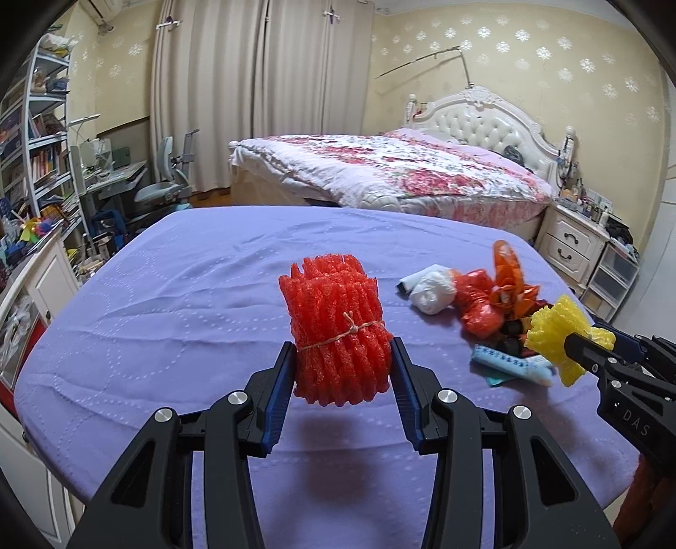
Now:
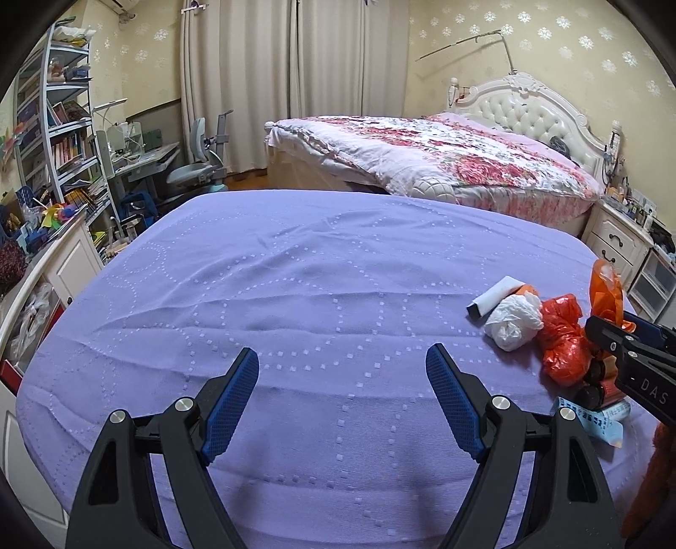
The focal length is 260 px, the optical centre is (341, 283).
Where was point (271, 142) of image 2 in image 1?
[234, 162]
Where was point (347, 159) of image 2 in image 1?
[305, 178]
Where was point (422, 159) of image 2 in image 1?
[372, 175]
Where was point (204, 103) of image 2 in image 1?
[171, 122]
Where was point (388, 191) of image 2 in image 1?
[340, 205]
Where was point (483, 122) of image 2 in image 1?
[438, 136]
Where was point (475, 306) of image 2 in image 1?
[402, 284]
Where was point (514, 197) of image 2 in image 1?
[460, 204]
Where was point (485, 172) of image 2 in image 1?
[431, 183]
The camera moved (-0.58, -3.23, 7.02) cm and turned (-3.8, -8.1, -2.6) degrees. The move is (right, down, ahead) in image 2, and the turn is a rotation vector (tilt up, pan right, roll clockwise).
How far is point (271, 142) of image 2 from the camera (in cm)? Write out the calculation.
In image 1: (234, 162)
Lens distortion: too large to triangulate
Estimated depth ≈ 158.7 cm
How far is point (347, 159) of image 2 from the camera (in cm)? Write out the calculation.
In image 1: (305, 178)
Lens distortion: too large to triangulate
Estimated depth ≈ 66.9 cm
